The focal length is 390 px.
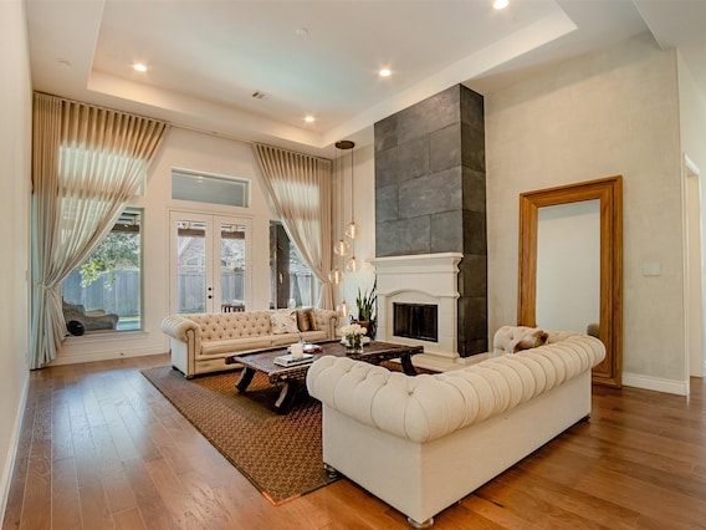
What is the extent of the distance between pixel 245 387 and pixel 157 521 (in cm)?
222

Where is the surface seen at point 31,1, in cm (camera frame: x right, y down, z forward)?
(-284, -233, 345)

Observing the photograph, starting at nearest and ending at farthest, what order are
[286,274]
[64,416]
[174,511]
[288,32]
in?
[174,511]
[64,416]
[288,32]
[286,274]

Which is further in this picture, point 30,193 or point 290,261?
point 290,261

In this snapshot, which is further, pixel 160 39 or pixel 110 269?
pixel 110 269

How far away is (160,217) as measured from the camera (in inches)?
250

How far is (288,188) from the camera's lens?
25.1ft

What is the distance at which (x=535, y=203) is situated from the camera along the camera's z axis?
16.6ft

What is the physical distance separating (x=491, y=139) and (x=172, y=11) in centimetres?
421

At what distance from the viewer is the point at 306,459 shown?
262 cm

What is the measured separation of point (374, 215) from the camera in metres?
6.98

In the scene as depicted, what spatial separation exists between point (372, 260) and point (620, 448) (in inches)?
160

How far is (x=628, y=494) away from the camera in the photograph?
7.16 feet

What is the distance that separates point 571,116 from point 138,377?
6.17 metres

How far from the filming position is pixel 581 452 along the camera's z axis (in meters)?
2.70

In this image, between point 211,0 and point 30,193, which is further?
point 30,193

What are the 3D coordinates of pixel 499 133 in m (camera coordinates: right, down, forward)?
(2.04, -1.83, 5.46)

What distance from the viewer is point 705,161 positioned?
517 centimetres

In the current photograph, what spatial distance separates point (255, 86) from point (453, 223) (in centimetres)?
345

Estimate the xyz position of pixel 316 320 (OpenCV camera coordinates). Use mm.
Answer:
(-583, 879, 6217)

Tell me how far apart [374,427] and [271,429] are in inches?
57.0

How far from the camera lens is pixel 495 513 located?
2016 millimetres

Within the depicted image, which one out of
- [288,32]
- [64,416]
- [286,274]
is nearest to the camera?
[64,416]
